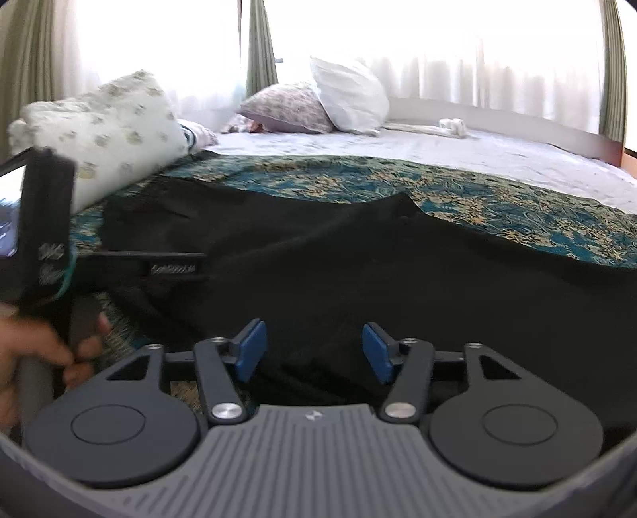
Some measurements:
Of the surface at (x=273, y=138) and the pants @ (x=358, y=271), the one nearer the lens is the pants @ (x=358, y=271).
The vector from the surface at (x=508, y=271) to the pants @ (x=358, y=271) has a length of 13.4 cm.
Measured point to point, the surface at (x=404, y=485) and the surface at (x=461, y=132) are 133.4 cm apart.
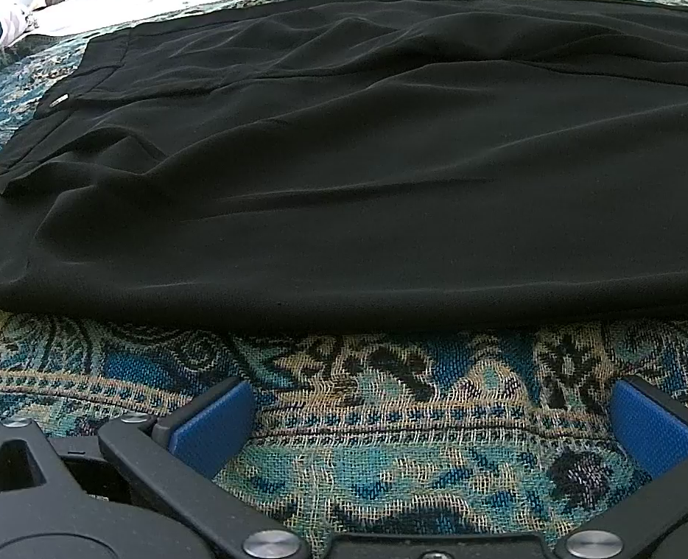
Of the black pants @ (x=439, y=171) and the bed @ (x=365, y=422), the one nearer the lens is the bed.
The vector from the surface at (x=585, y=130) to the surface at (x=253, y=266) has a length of 16.4 cm.
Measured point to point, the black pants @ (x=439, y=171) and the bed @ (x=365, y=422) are 12.0 cm apart.
